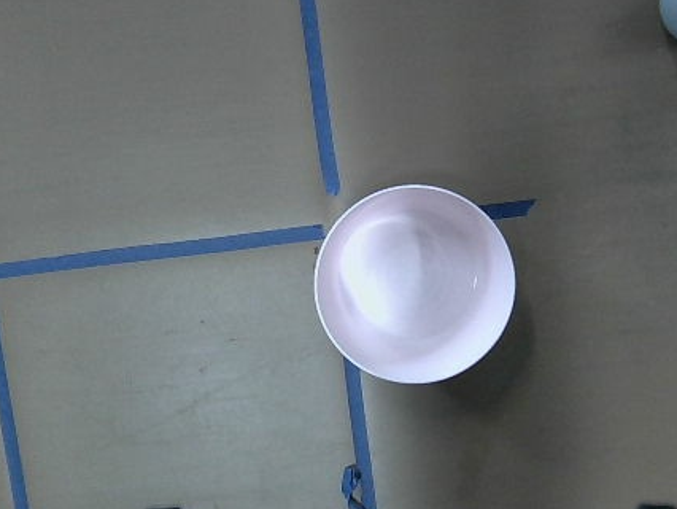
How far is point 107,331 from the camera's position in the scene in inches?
19.53

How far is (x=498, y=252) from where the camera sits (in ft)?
1.428

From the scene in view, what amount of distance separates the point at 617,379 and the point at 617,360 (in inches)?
0.50

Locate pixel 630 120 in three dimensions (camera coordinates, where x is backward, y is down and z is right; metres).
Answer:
(-0.459, -0.085, 0.184)

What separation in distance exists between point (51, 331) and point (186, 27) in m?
0.220

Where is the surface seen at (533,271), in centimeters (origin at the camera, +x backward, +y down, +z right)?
(-47.4, 1.1, 12.6)

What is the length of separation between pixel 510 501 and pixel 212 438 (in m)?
0.206

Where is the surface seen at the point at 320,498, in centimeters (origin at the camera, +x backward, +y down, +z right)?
(-50.1, 16.5, -1.2)

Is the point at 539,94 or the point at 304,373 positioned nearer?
the point at 539,94

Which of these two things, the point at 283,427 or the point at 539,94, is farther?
the point at 283,427

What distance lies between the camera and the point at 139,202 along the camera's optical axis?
1.590ft

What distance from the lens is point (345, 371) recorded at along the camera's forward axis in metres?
0.490

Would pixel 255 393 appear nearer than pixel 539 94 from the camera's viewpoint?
No

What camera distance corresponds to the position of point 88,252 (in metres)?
0.491

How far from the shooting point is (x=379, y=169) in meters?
0.473

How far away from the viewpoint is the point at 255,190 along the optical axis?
0.479m

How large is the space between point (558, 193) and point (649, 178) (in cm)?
5.8

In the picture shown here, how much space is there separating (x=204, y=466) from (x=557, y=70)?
349mm

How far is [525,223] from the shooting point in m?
0.471

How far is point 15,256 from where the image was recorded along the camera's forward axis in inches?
19.45

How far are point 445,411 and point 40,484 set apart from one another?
11.10 inches
